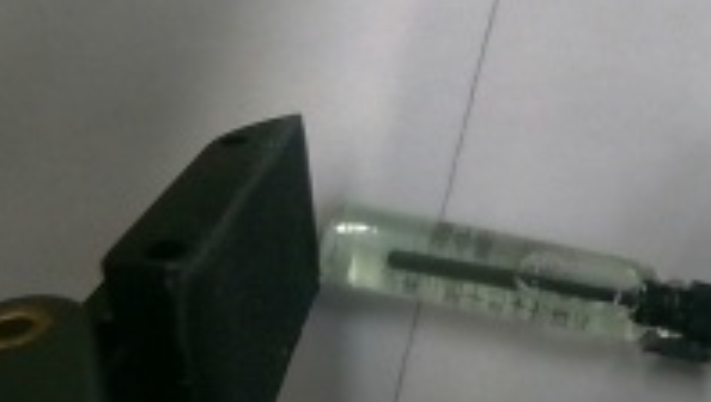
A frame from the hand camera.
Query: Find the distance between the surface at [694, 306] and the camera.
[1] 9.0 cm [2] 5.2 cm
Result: [1] 9.0 cm
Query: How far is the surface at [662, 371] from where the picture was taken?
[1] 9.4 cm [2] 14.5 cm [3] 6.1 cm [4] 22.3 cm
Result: [1] 9.4 cm
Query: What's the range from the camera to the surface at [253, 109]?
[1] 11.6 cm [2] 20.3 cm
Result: [1] 11.6 cm
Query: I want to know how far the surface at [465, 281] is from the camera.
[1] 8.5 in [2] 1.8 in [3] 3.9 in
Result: [3] 3.9 in
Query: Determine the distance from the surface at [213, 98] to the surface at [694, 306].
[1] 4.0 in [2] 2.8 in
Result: [2] 2.8 in
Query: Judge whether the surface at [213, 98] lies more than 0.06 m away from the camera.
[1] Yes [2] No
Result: [1] Yes
